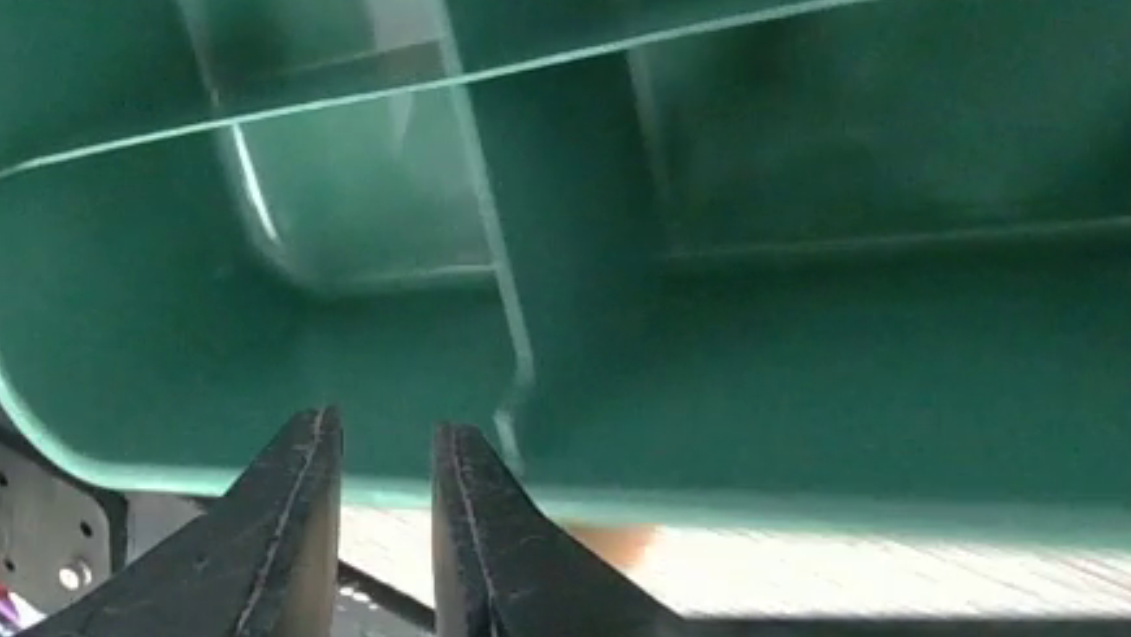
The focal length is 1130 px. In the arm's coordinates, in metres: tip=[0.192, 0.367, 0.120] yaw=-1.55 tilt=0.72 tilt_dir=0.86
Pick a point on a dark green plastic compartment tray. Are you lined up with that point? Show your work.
Dark green plastic compartment tray: pixel (781, 89)
Spot straight below the gripper: (563, 301)
Gap right in the picture ~ 0.018 m
Gap up in the picture ~ 0.029 m
Picture right, in the arm's axes = (cos(yaw), sin(yaw)) = (cos(-1.55), sin(-1.55)) = (0.021, -1.000)
Picture up, in the arm's axes = (-sin(yaw), cos(yaw)) = (1.000, 0.021)
Move = gap right * picture right + gap up * picture up = 0.018 * (0.021, -1.000) + 0.029 * (1.000, 0.021) = (0.029, -0.017) m
Goal = tip + move = (0.192, 0.367) + (0.029, -0.017) = (0.221, 0.350) m
Distance to move = sqrt(0.029**2 + (-0.017)**2) = 0.034 m
Lined up (within 0.02 m)? 0.034 >= 0.02, so no
